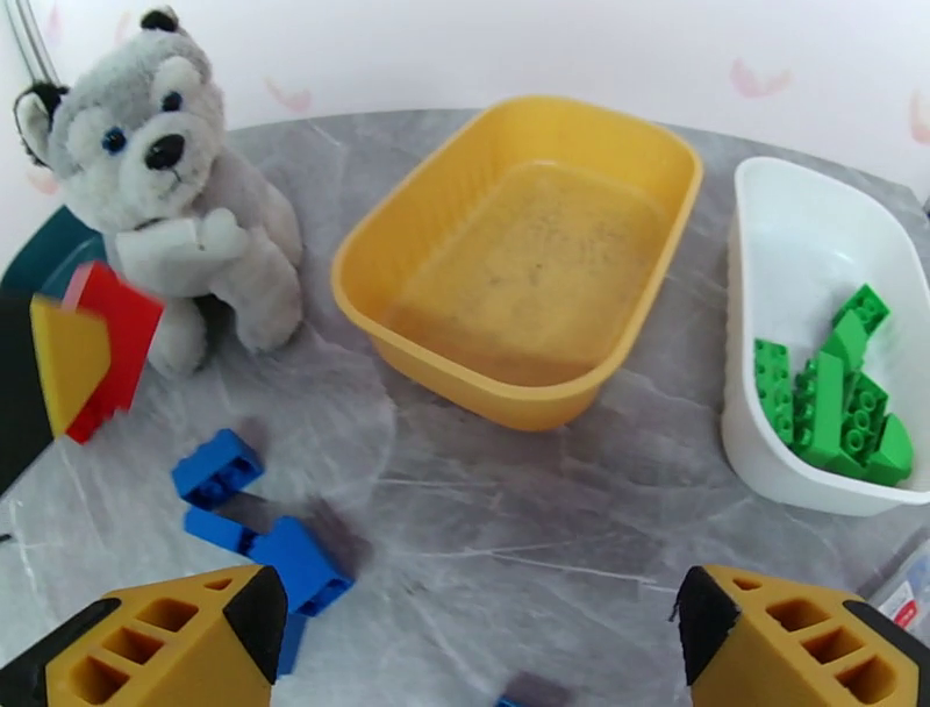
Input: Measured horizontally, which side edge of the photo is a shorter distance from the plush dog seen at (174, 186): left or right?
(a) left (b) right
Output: a
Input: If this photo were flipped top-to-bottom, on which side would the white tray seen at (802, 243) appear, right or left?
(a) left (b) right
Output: b
